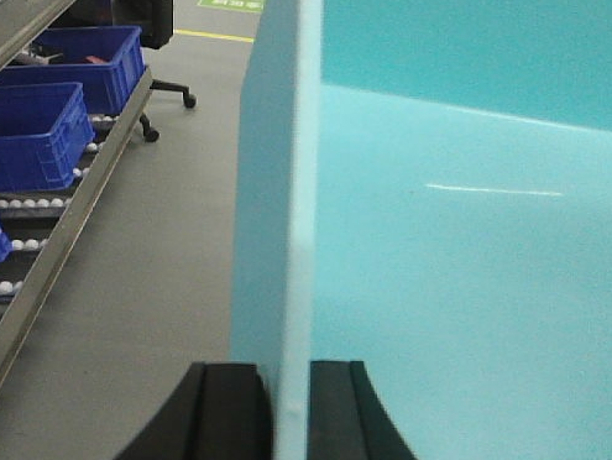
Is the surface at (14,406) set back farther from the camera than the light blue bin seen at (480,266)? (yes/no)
Yes

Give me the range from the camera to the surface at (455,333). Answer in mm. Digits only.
242

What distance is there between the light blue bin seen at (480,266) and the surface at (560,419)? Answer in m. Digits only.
0.061

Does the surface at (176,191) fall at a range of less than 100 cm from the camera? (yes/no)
No

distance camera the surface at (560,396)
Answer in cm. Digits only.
23.0

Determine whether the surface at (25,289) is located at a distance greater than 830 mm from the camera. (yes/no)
Yes

